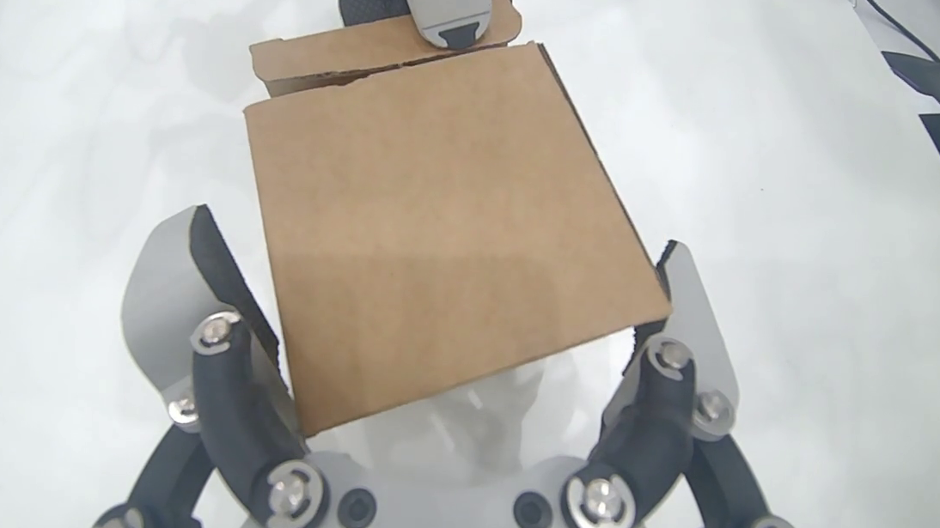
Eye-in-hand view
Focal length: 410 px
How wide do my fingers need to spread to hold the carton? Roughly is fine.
8 centimetres
